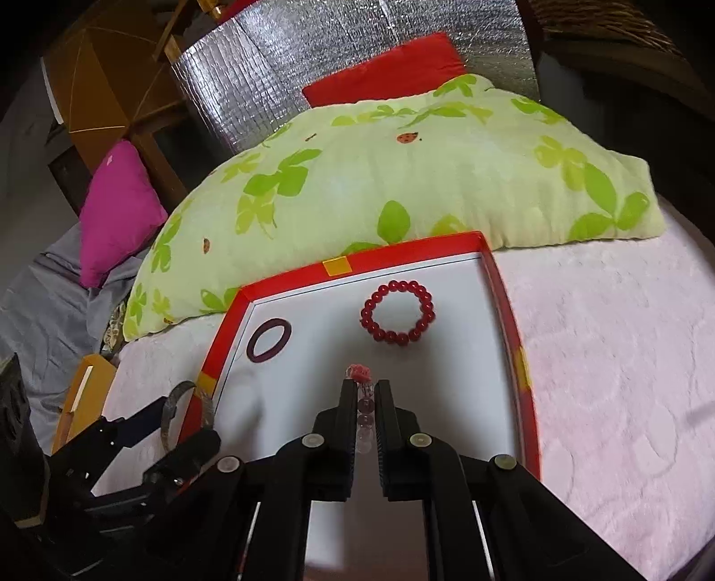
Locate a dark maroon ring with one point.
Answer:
[268, 341]

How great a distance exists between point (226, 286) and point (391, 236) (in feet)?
0.65

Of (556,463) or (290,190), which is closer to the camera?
(556,463)

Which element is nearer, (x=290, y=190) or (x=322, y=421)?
(x=322, y=421)

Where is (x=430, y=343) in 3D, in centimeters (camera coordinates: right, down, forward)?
(5.0, 2.0, 19.5)

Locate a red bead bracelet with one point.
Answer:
(397, 318)

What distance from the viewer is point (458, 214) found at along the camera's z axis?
21.1 centimetres

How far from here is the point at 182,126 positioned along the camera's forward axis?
0.62 m

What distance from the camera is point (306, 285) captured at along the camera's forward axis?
0.28 meters

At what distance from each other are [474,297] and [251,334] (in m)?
0.22

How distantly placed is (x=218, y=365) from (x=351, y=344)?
0.15 meters

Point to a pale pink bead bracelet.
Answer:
(364, 409)

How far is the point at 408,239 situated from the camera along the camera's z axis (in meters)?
0.23

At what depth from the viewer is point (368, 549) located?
0.12 meters

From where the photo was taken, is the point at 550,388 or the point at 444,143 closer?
the point at 550,388

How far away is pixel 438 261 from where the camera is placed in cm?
23.7

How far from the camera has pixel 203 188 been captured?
1.135 ft

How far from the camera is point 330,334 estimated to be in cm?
23.5

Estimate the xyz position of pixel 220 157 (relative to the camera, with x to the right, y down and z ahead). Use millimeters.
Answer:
(-497, -550, 752)

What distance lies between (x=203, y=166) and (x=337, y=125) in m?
0.67
